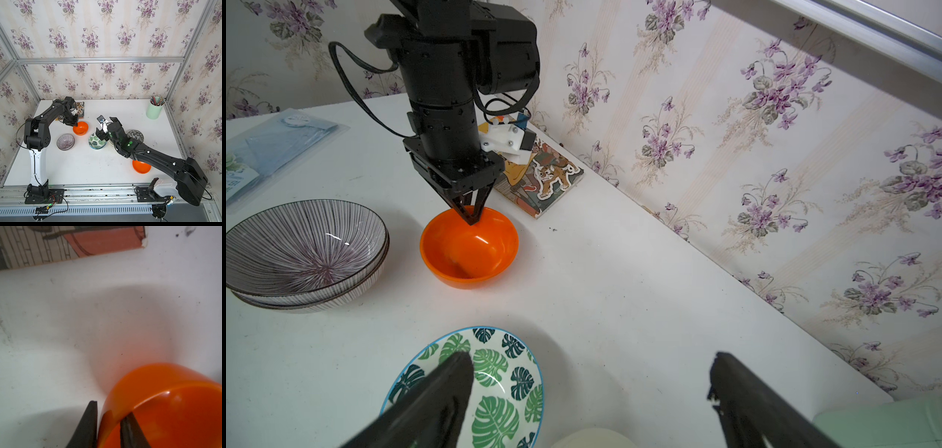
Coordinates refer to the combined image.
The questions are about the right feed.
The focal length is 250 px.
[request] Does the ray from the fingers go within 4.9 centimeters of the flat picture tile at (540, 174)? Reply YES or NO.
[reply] NO
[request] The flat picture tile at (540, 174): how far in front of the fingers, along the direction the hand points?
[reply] 43.0 centimeters
